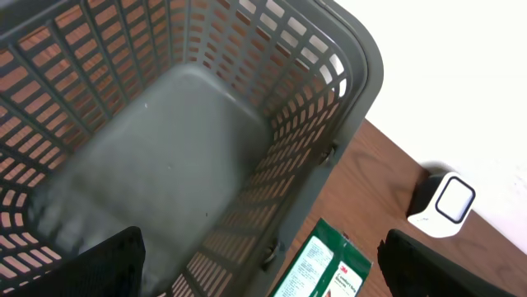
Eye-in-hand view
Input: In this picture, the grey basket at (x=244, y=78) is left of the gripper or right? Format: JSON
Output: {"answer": "left"}
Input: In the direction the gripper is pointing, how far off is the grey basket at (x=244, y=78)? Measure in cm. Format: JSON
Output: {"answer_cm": 40.7}
